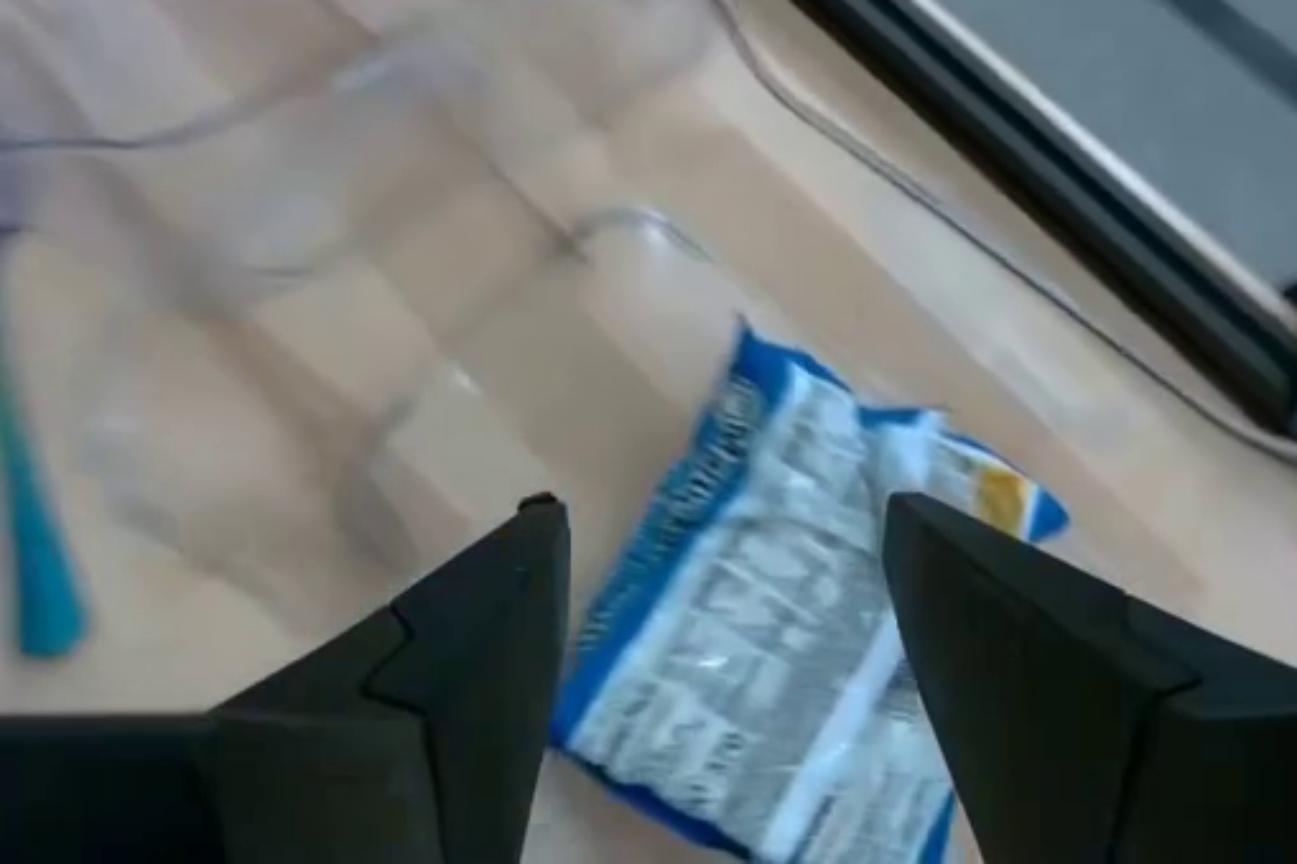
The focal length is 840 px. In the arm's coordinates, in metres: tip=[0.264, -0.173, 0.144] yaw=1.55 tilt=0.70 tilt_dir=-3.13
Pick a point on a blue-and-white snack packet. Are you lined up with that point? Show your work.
Blue-and-white snack packet: pixel (814, 615)
Where the gripper would land if lowered straight down: (723, 615)
Error right in the image: about 0.023 m
Error up in the image: about -0.001 m
Image right, in the arm's axes = (cos(yaw), sin(yaw)) = (cos(1.55), sin(1.55)) = (0.021, 1.000)
Image up, in the arm's axes = (-sin(yaw), cos(yaw)) = (-1.000, 0.021)
Move = error right * image right + error up * image up = 0.023 * (0.021, 1.000) + (-0.001) * (-1.000, 0.021) = (0.001, 0.023) m
Target = tip + move = (0.264, -0.173) + (0.001, 0.023) = (0.265, -0.150) m
Length of the move = sqrt(0.001^2 + 0.023^2) = 0.023 m
Lined up (within 0.02 m)? 0.023 >= 0.02, so no
